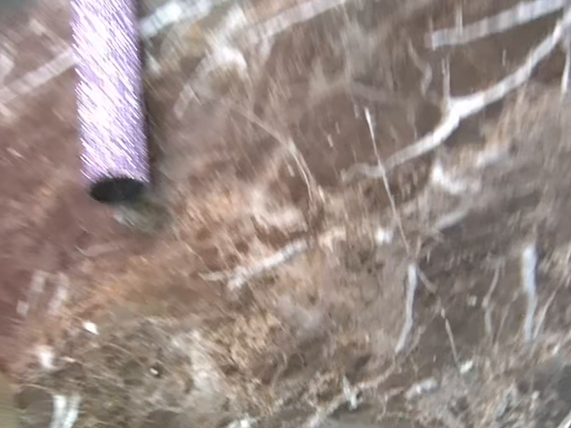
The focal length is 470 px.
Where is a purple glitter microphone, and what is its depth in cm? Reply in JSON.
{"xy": [110, 105], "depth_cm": 27.9}
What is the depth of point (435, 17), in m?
0.276
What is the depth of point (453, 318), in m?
0.220
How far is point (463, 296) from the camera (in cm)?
22.2
